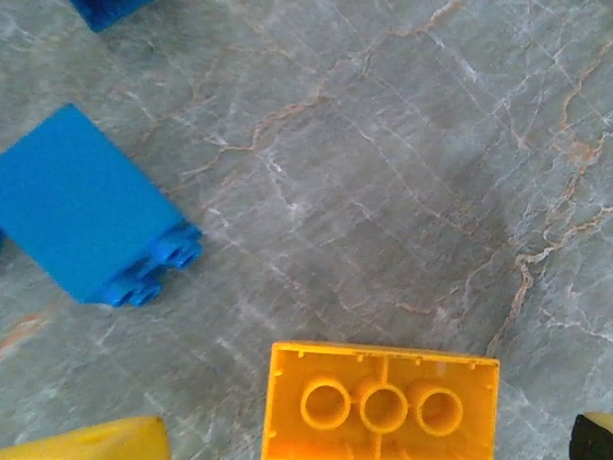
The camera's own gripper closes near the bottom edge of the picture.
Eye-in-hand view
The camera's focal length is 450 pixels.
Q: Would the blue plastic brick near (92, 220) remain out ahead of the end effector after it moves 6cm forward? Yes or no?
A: No.
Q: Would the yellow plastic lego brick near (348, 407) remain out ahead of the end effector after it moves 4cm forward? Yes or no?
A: No.
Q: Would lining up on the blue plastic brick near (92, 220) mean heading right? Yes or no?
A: No.
